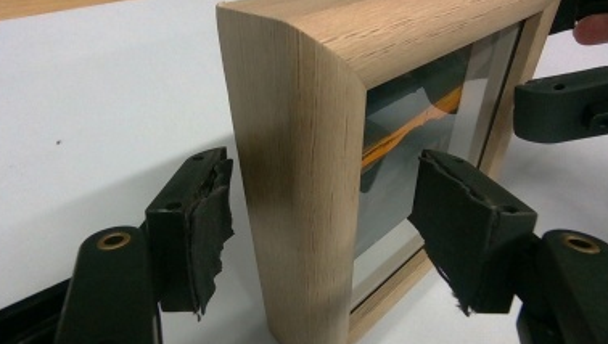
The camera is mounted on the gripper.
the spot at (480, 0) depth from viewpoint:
8.0 centimeters.
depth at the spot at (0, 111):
17.2 centimeters.
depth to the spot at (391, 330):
15.2 centimeters.
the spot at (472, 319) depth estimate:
16.4 centimeters.
